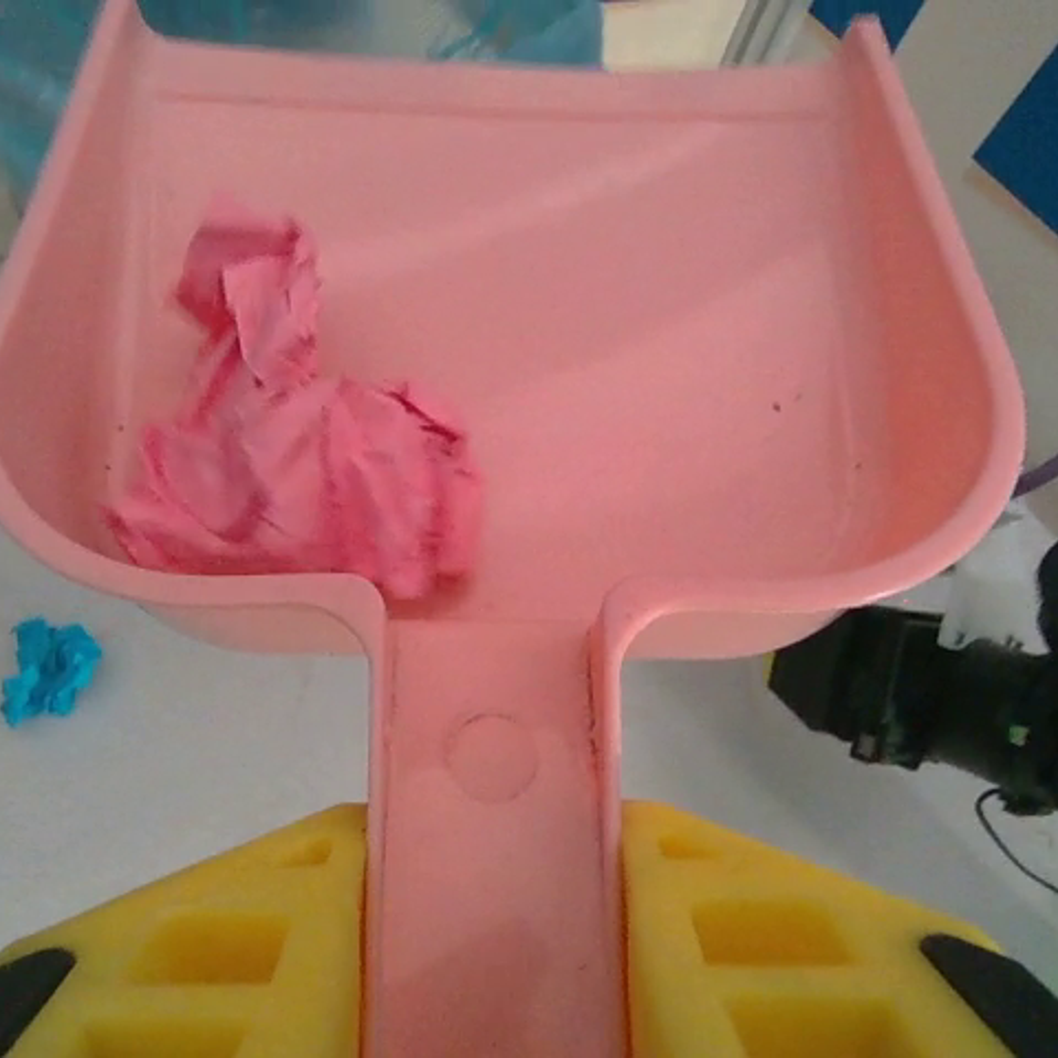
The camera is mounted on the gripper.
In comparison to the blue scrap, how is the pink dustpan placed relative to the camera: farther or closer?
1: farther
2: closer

2

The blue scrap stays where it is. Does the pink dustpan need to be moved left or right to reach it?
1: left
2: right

1

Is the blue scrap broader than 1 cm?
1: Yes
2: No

1

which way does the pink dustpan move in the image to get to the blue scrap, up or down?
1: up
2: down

2

